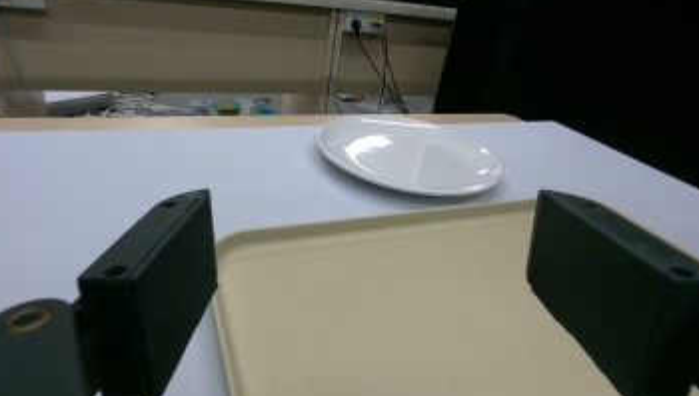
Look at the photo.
I need to know which of the spot at pixel (34, 309) and the spot at pixel (408, 143) is farther from the camera. the spot at pixel (408, 143)
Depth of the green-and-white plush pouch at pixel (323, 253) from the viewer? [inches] no green-and-white plush pouch in view
Where along the depth axis is the spot at pixel (280, 191), counting from the camera? [inches] 15 inches
